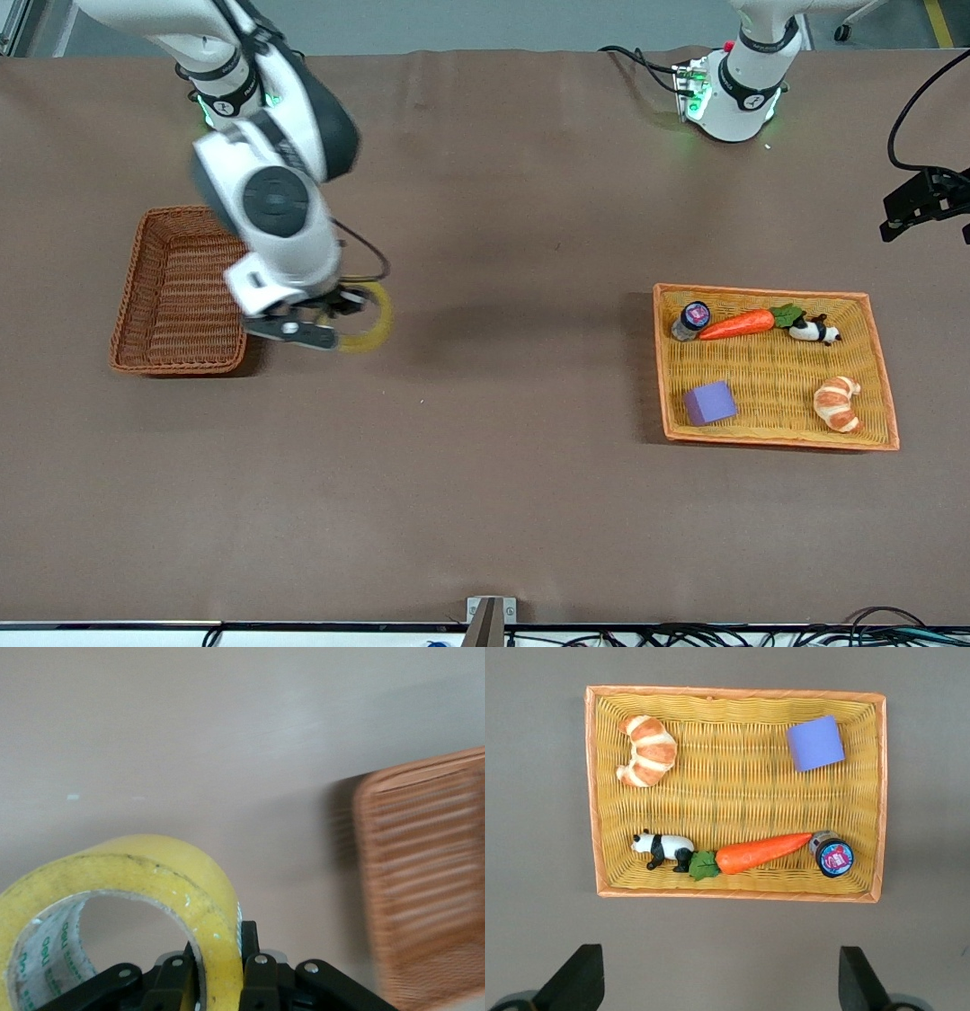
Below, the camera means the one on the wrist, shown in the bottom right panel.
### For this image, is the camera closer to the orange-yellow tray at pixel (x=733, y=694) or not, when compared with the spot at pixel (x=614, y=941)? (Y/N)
Y

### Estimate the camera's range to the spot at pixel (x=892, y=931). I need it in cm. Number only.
62.3

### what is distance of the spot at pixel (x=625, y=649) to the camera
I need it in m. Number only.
0.571

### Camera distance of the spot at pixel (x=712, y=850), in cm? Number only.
60.6

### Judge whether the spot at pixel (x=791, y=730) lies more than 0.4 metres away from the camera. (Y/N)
Y

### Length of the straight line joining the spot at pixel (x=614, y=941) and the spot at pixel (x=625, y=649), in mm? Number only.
439

